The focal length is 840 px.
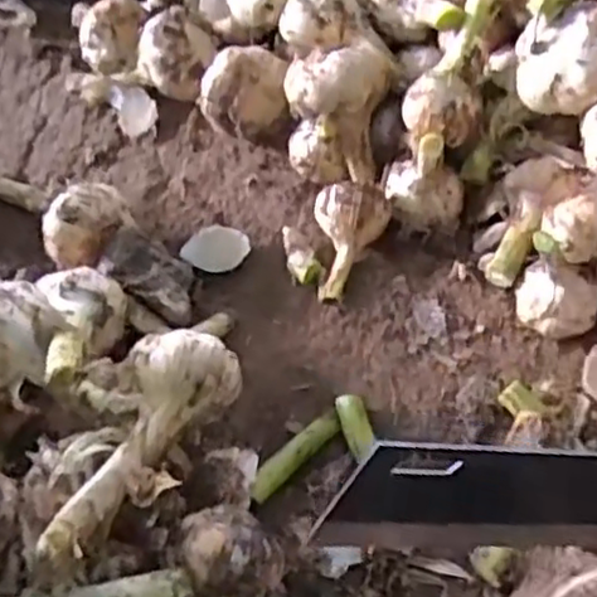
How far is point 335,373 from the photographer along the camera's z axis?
493mm

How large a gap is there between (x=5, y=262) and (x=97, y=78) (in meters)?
0.16

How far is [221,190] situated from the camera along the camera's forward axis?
575mm

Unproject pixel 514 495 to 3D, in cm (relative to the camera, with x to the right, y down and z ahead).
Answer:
(7.1, 6.4, 27.5)

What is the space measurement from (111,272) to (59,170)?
133 millimetres

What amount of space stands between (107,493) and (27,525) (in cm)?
3.8

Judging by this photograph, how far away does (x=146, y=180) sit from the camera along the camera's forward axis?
58.6 cm

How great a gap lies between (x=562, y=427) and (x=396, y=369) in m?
0.10

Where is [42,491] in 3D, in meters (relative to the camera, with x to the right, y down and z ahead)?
(-0.118, 0.089, 0.400)

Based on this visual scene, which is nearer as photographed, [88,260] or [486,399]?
[486,399]

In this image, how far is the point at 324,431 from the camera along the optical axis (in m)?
0.46

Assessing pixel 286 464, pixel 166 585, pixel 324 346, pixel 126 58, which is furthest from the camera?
pixel 126 58

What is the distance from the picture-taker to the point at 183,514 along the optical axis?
42.2 centimetres

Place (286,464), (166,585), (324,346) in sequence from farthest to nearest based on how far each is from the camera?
(324,346) > (286,464) > (166,585)

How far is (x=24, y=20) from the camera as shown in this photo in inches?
26.88

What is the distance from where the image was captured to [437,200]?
20.12 inches

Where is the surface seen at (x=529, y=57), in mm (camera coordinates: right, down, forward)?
(132, -138, 464)

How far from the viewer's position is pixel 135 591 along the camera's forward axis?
38.0cm

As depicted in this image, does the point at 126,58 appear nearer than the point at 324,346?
No

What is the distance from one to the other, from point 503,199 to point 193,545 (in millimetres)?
269

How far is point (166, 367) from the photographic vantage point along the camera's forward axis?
0.42m

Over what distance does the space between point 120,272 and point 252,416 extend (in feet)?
0.39

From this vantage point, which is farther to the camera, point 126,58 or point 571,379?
point 126,58
